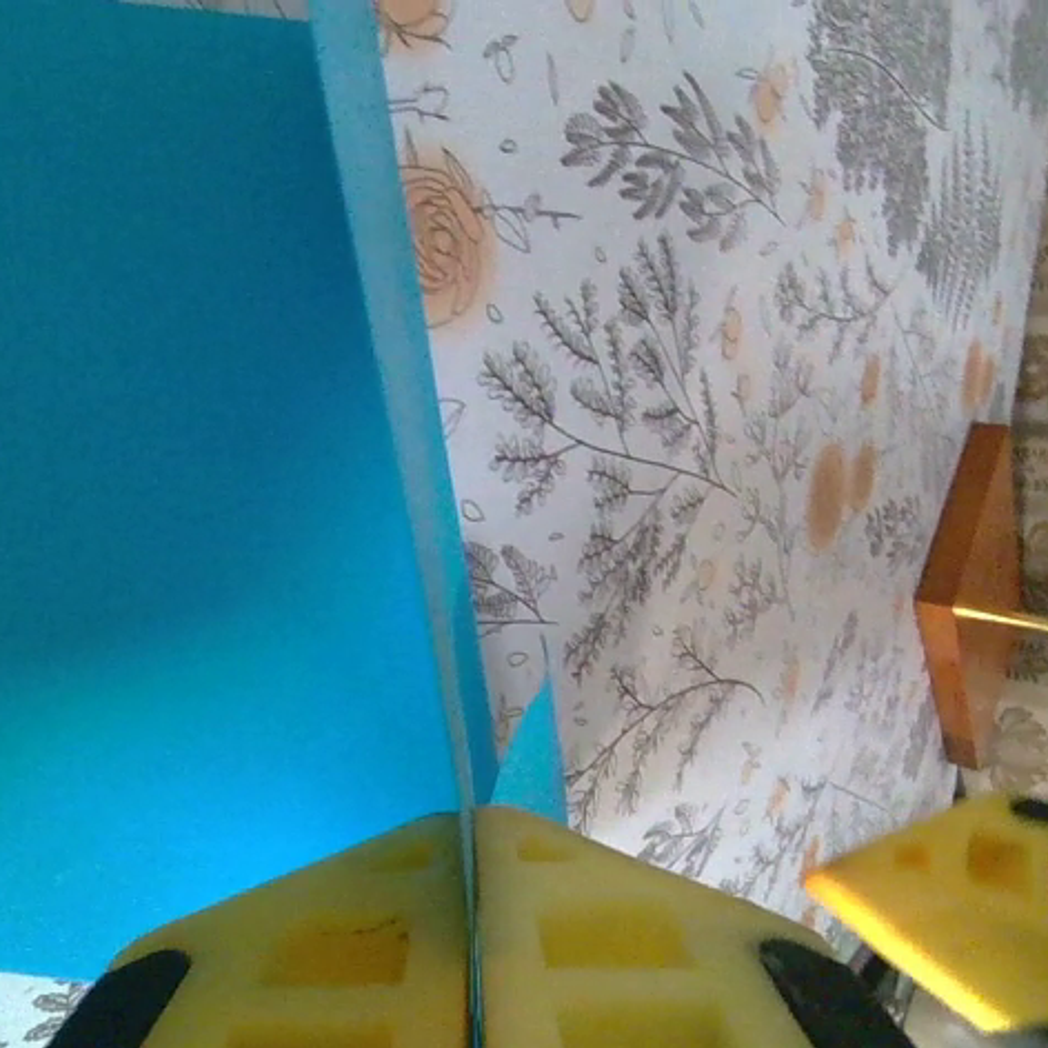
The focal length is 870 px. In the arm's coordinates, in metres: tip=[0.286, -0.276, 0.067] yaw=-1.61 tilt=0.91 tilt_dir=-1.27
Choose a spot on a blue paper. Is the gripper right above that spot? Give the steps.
Blue paper: pixel (76, 445)
Going straight down, the gripper lands at: (204, 733)
Offset right in the image ≈ -0.021 m
Offset up in the image ≈ 0.044 m
Image right, in the arm's axes = (cos(yaw), sin(yaw)) = (cos(-1.61), sin(-1.61)) = (-0.039, -0.999)
Image up, in the arm's axes = (-sin(yaw), cos(yaw)) = (0.999, -0.039)
Move = offset right × image right + offset up × image up = -0.021 × (-0.039, -0.999) + 0.044 × (0.999, -0.039) = (0.045, 0.019) m
New position = tip + move = (0.286, -0.276) + (0.045, 0.019) = (0.331, -0.257) m
Length of the move = √(0.045² + 0.019²) = 0.049 m
Lined up (within 0.02 m)? 0.049 ≥ 0.02, so no
